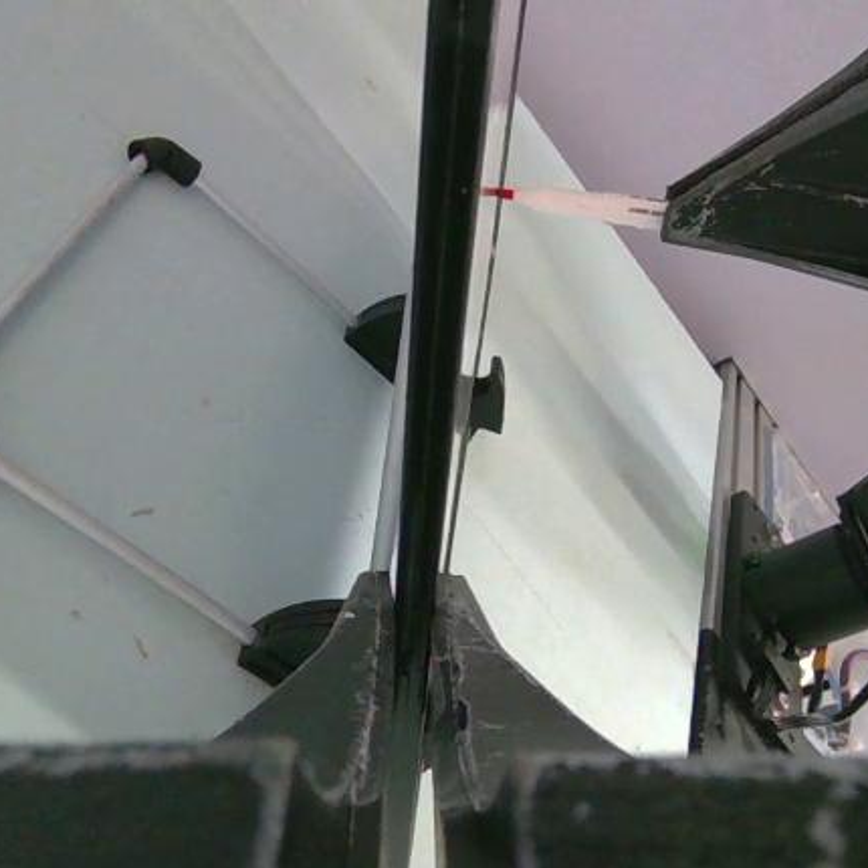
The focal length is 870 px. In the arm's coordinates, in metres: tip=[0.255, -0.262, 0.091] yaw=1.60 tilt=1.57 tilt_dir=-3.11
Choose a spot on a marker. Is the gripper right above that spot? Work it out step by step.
Marker: at (622, 210)
Where the gripper would land: (137, 752)
Gap right in the picture ≈ 0.071 m
Gap up in the picture ≈ 0.173 m
Picture right, in the arm's axes = (cos(yaw), sin(yaw)) = (cos(1.60), sin(1.60)) = (-0.029, 1.000)
Picture up, in the arm's axes = (-sin(yaw), cos(yaw)) = (-1.000, -0.029)
Move = gap right * picture right + gap up * picture up = 0.071 * (-0.029, 1.000) + 0.173 * (-1.000, -0.029) = (-0.175, 0.066) m
Goal = tip + move = (0.255, -0.262) + (-0.175, 0.066) = (0.080, -0.196) m
Distance to move = sqrt((-0.175)^2 + 0.066^2) = 0.187 m
Lined up (within 0.02 m)? 0.187 >= 0.02, so no
